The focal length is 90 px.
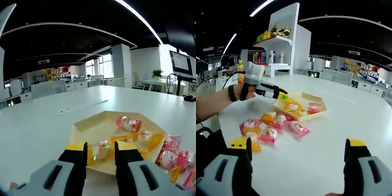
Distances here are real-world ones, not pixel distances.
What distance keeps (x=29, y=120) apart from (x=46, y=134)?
0.595 ft

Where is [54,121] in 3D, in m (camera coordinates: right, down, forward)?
(-0.167, 0.089, 0.291)

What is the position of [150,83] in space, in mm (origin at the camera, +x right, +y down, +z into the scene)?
(1331, -375, 1879)

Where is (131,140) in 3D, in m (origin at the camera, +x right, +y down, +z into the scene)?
(0.064, 0.083, 0.144)

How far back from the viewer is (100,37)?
125.31 inches

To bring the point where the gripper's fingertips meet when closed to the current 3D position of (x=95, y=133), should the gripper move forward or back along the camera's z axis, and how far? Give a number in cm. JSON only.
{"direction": "forward", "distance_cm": 8.2}

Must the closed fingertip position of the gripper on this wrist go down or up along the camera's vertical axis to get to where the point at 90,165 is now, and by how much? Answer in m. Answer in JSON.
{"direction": "down", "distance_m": 0.056}

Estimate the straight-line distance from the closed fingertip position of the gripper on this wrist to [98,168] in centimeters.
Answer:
6.1

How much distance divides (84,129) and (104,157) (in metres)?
0.110

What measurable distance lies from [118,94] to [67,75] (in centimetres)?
640.7

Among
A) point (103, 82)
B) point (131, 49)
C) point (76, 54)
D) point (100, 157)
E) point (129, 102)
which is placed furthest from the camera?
point (76, 54)

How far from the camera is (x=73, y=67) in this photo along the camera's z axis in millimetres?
6130

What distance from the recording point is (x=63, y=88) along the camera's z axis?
39.08 inches

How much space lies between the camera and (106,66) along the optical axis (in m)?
5.195

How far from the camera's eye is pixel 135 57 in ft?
14.052

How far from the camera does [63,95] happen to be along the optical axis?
31.44 inches

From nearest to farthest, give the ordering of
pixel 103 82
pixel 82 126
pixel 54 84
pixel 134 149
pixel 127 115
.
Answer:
1. pixel 134 149
2. pixel 82 126
3. pixel 127 115
4. pixel 54 84
5. pixel 103 82

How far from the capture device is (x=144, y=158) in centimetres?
9.8

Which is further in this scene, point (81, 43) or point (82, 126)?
point (81, 43)

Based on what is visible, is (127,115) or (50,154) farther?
(127,115)

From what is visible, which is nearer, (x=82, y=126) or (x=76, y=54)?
(x=82, y=126)

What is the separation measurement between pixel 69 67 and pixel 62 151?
685.9 cm

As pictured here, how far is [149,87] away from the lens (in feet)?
6.316

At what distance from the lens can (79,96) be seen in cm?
66.4

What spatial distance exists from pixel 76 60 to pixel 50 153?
6587 mm

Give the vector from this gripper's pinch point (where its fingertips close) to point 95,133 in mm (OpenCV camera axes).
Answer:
(-9, 37, 83)

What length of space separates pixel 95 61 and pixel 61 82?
16.553 ft
